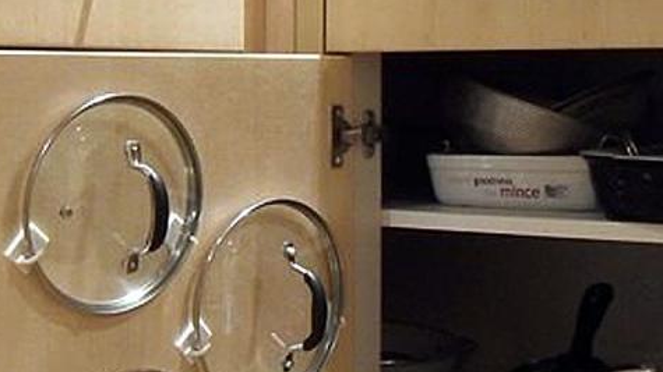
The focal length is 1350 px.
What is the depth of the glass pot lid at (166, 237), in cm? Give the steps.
Endpoints: (105, 93), (105, 317)
True size ≈ 18.1 cm
Size in the image = 317 − 93 = 224 px
Distance from the camera = focal length × true size / size in the image = 1350 × 18.1 / 224 = 109.1 cm
